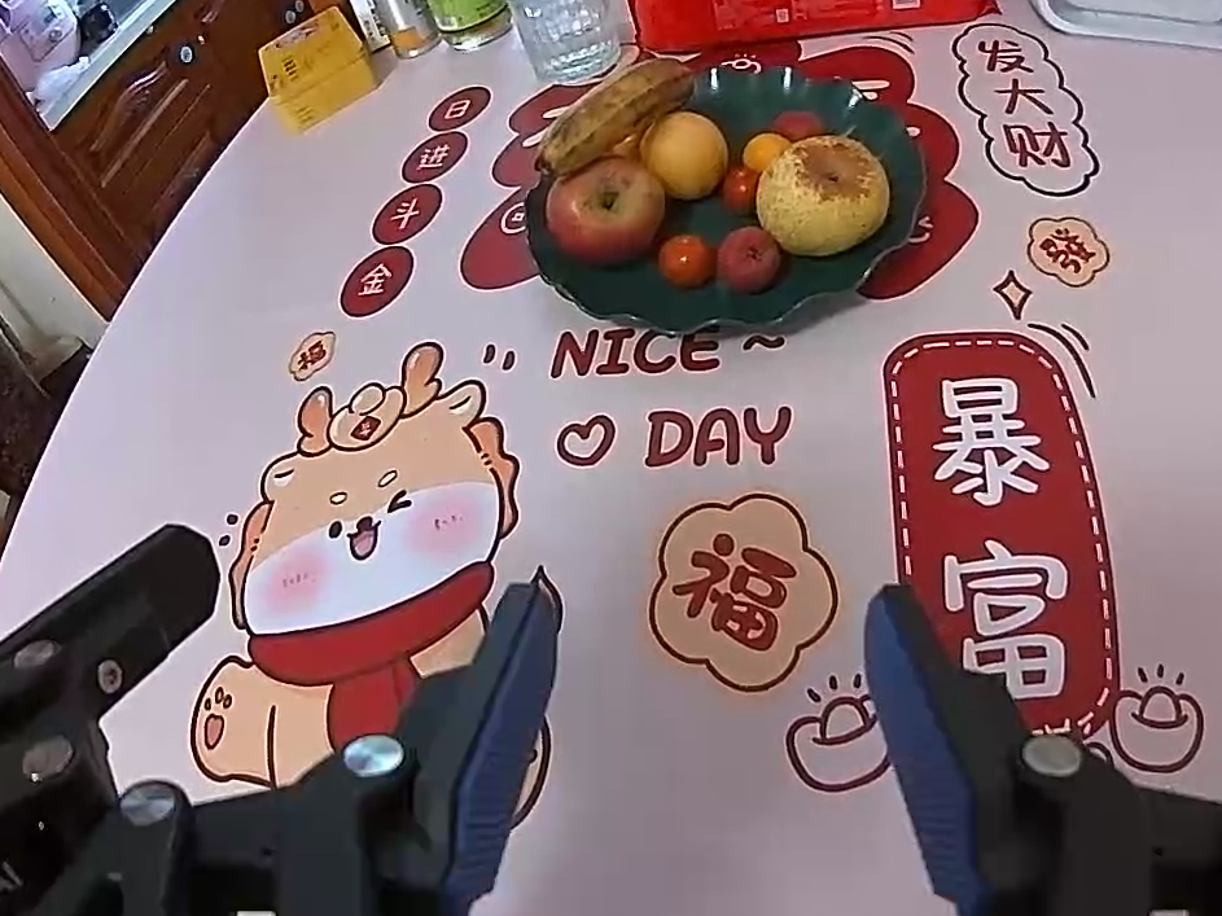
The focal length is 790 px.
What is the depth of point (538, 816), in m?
0.29
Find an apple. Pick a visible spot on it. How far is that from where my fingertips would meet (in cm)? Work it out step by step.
Where the fingertips would meet: at (716, 614), depth ≈ 12.9 cm
Apple: at (601, 209), depth ≈ 42.3 cm
Forward = object depth - fingertip depth = 42.3 - 12.9 = 29.4 cm
Right of the fingertips ≈ -6.0 cm
Down from the fingertips ≈ -13.9 cm
Distance = sqrt(forward^2 + right^2 + down^2) = sqrt(29.4^2 + (-6.0)^2 + (-13.9)^2) = 33.1 cm
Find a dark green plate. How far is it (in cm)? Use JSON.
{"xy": [739, 99], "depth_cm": 52.0}
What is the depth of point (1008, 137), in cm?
48.5
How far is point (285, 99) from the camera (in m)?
0.64
